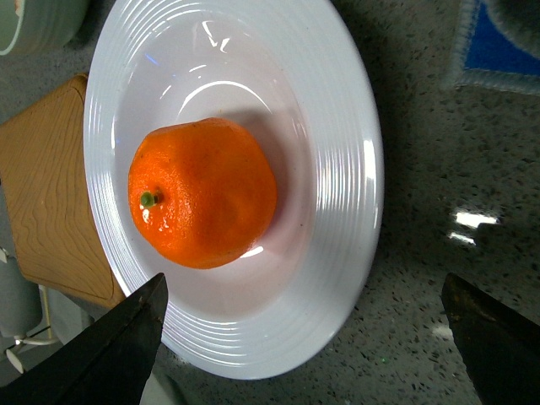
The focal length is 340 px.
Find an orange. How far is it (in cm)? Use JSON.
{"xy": [203, 190], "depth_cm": 13.6}
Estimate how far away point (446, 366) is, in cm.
14.4
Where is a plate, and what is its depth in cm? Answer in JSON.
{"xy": [274, 67], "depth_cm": 15.2}
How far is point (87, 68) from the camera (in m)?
0.294
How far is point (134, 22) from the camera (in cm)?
18.9
